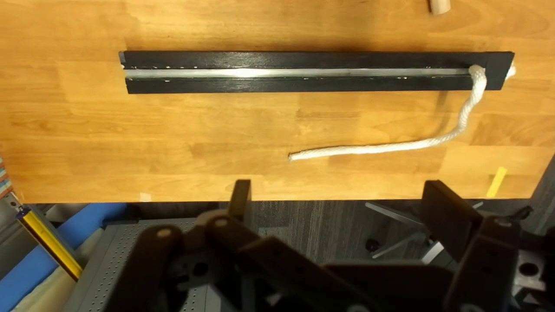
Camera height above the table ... 589 mm.
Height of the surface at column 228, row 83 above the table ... 56 mm.
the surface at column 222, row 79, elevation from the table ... 56 mm.
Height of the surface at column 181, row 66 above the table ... 58 mm.
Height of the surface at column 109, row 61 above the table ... 0 mm.
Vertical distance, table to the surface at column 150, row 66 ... 58 mm.
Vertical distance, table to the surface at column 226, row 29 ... 0 mm.
